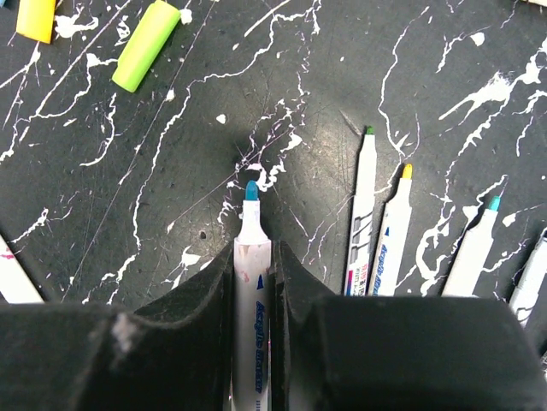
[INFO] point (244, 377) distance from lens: 12 cm
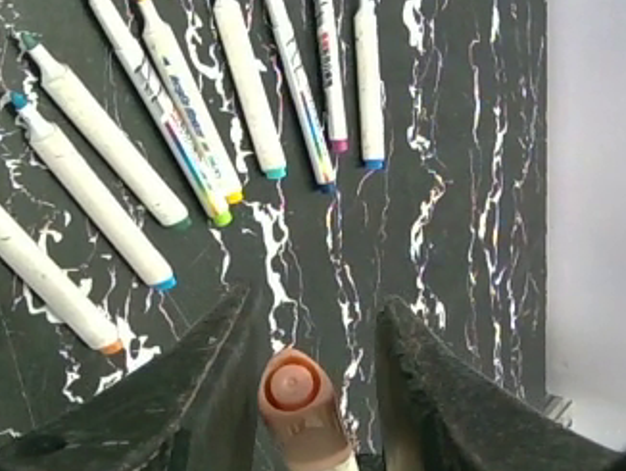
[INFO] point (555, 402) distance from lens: 82 cm
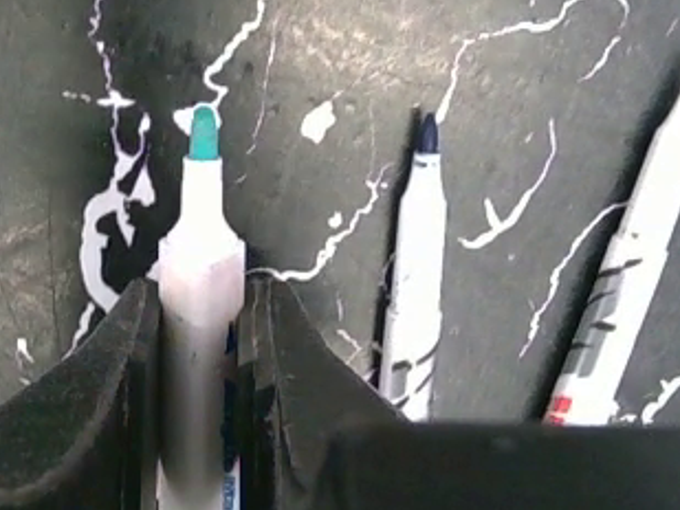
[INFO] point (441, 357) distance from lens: 17 cm
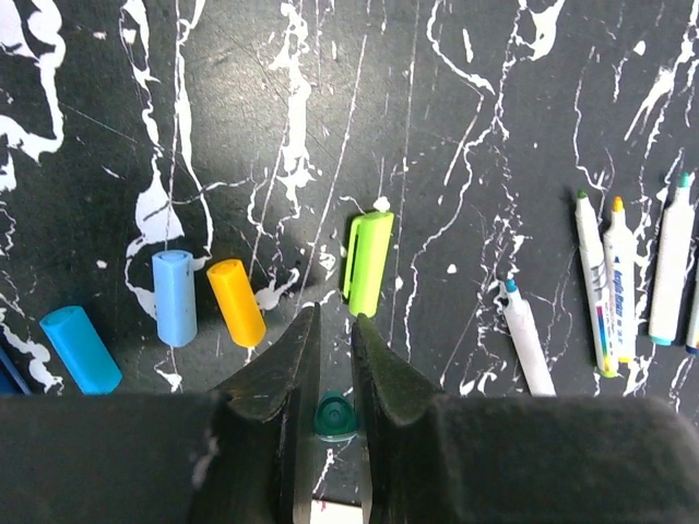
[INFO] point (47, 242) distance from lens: 13 cm
